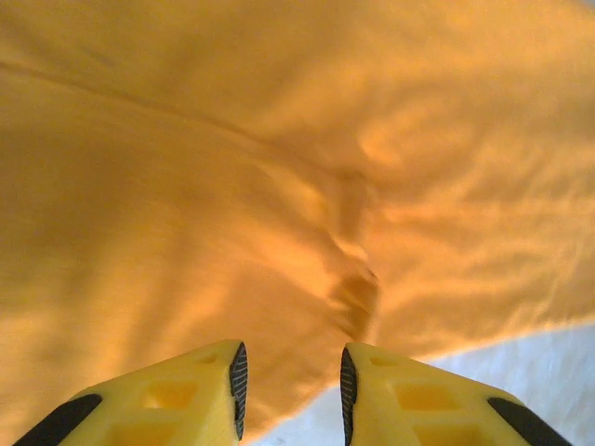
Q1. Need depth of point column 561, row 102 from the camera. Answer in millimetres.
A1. Somewhere near 207 mm.

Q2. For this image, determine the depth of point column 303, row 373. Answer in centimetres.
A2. Around 16.2 cm.

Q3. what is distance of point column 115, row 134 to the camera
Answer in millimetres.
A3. 106 mm.

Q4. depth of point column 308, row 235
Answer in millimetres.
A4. It's about 149 mm away.

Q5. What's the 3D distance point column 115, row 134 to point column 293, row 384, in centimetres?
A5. Approximately 12.0 cm.

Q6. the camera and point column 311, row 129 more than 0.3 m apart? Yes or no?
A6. no

